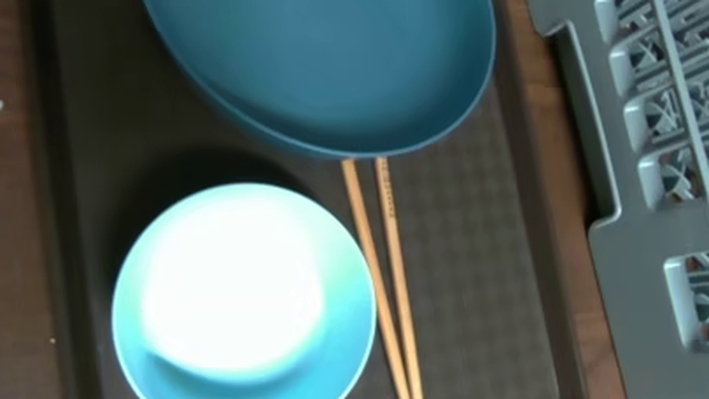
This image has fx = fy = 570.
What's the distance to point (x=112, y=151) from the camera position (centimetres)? About 30.3 cm
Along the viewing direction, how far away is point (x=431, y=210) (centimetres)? About 36.7 cm
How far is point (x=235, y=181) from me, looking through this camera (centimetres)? About 32.5 cm
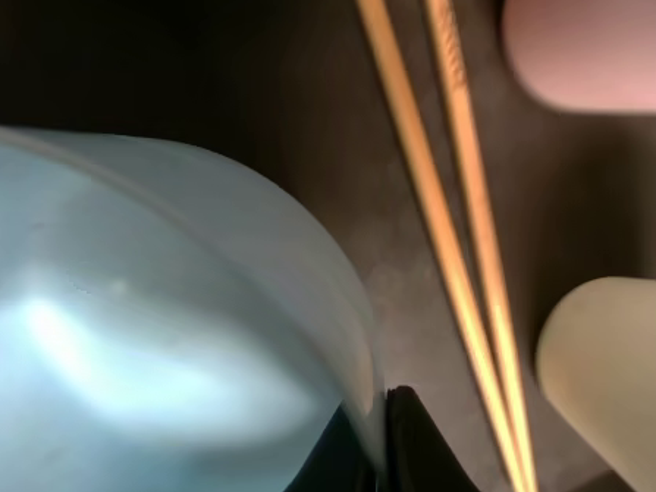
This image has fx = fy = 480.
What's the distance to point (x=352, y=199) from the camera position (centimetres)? About 15.3 cm
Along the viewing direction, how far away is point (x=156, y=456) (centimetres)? About 14.2 cm
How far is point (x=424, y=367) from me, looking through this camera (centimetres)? About 16.6 cm
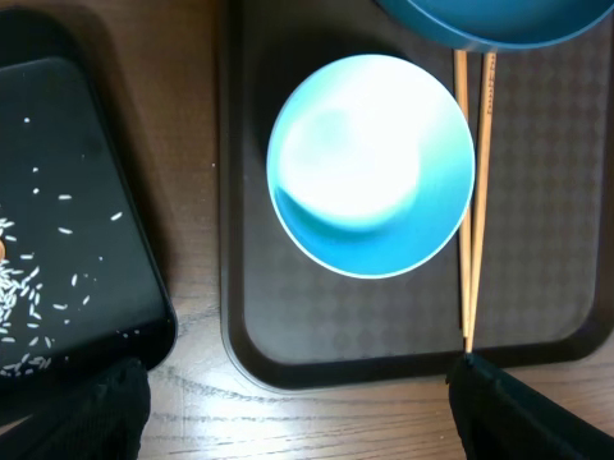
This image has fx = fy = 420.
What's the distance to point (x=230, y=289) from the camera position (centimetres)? About 25.5 cm
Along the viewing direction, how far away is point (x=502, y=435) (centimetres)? About 7.5 cm
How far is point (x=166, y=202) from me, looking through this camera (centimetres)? About 24.8 cm
